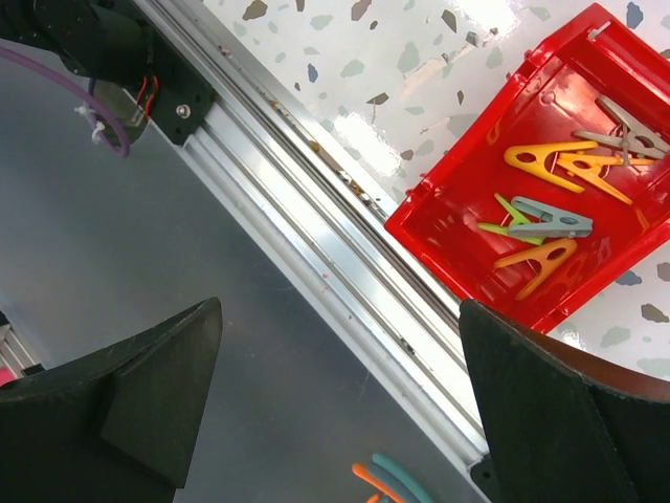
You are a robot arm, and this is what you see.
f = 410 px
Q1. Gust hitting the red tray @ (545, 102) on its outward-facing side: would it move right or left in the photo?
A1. left

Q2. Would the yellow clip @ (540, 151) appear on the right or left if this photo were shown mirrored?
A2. left

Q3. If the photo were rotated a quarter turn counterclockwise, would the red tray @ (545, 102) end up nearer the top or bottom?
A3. top

